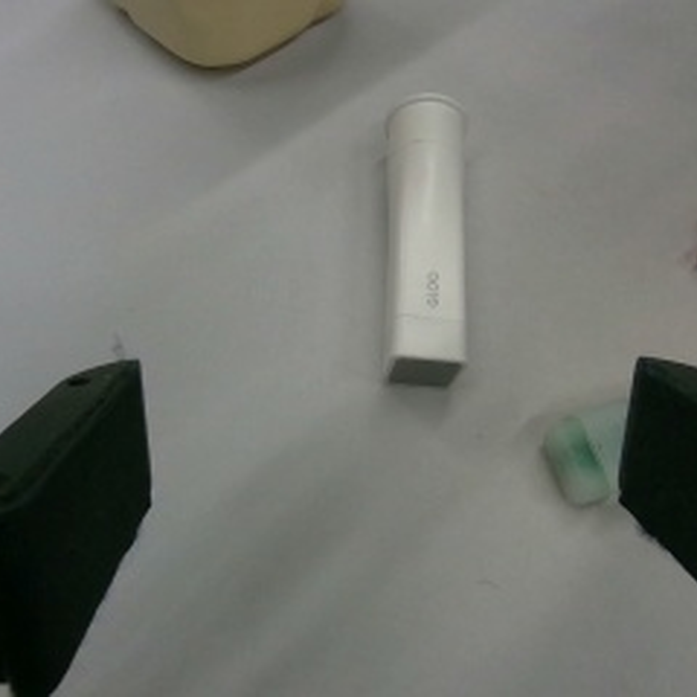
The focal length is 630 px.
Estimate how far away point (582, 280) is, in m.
0.198
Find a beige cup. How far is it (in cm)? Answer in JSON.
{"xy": [219, 33], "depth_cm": 20.5}
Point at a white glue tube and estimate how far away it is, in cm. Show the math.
Location: (425, 344)
Edge pixels: (390, 241), (463, 241)
Size in pixels = 463 − 390 = 73 px
Actual size ≈ 2.0 cm
Distance from the camera = focal length × actual size ÷ size in pixels = 630 × 2.0 ÷ 73 = 17.3 cm
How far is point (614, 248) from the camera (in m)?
0.205
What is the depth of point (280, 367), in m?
0.175
